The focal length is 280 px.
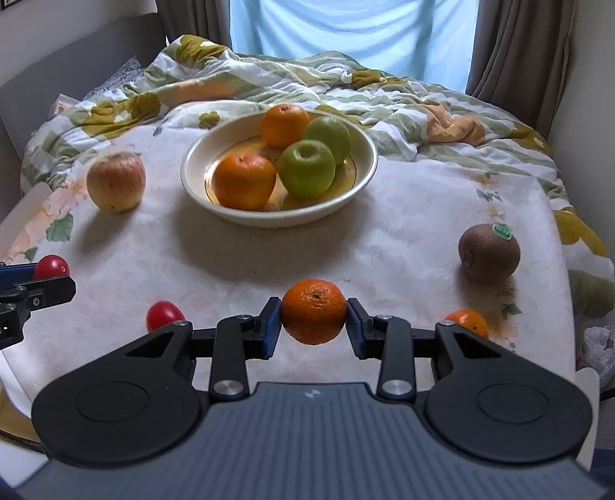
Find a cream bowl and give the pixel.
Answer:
(200,154)

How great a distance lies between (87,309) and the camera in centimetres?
19.2

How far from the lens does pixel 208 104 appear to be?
2.495 feet

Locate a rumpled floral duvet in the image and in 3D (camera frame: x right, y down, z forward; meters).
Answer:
(384, 96), at (0.252, -0.474, 0.872)

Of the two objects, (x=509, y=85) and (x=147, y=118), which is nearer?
(x=147, y=118)

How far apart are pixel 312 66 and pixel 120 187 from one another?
1.063 m

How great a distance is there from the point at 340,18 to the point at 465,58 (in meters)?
0.659

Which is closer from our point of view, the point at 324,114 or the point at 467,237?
the point at 467,237

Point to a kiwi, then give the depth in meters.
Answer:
(489,255), 0.190 meters

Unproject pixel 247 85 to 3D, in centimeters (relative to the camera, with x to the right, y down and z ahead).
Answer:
(-21.1, -50.4, 85.0)

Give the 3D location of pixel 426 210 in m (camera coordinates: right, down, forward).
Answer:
(0.114, -0.026, 0.267)

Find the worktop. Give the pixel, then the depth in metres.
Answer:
(404, 231), 0.249 metres

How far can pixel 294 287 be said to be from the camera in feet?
0.430

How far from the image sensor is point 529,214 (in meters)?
0.257

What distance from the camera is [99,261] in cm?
22.7

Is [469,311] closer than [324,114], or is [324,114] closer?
[469,311]

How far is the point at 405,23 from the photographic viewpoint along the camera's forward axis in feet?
3.452

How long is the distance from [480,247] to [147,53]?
1776 mm

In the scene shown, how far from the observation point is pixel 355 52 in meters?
1.250

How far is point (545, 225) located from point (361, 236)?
21.8cm

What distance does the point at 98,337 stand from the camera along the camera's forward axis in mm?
176

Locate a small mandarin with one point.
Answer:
[467, 322]
